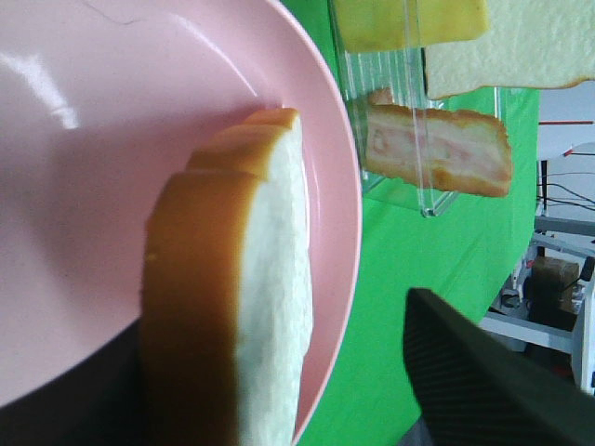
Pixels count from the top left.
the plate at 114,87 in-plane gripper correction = Left: 58 mm, then up: 54 mm.
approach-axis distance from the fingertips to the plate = 53 mm.
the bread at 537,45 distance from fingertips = 255 mm.
